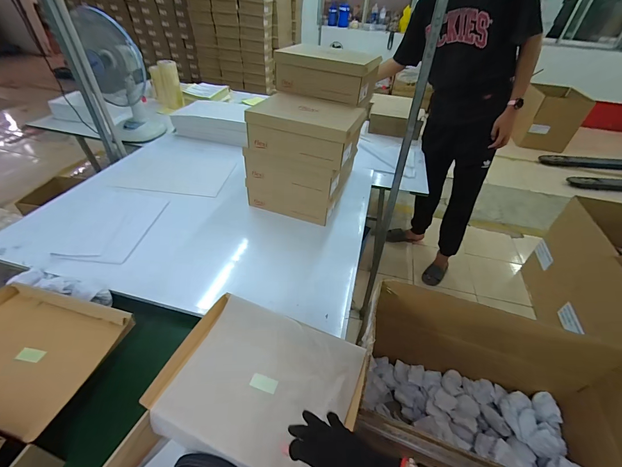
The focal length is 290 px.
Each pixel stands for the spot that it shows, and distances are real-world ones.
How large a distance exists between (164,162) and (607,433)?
2.198 m

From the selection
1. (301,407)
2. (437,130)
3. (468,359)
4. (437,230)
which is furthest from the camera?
(437,230)

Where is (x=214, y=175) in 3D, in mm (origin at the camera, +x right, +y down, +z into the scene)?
(-680, -405, 2031)

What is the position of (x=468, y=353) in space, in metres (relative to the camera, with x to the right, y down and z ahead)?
(0.526, 0.399, 0.962)

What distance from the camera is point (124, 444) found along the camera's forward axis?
48.8cm

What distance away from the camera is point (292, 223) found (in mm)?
1121

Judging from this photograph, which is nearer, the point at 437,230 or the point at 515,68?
the point at 515,68

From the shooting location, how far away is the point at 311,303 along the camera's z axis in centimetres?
86.3

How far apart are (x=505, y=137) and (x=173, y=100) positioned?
2155 mm

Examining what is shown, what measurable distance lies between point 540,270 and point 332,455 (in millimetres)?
2043

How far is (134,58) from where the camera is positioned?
1.537 meters

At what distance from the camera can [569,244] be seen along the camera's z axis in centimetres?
162.8

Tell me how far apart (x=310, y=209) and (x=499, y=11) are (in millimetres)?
1277

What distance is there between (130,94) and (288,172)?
52.45 inches

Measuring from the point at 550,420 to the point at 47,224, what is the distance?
1.729 meters

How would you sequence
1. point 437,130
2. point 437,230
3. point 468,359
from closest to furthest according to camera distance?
point 468,359, point 437,130, point 437,230

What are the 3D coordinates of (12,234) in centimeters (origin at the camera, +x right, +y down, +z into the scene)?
(-102.1, 0.5, 98.8)

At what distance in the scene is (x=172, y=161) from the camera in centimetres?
183.7

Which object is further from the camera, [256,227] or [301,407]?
[256,227]

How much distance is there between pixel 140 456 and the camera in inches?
20.93

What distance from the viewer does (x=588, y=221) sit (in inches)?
59.58

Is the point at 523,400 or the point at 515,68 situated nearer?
the point at 523,400

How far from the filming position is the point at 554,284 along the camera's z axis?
1694mm
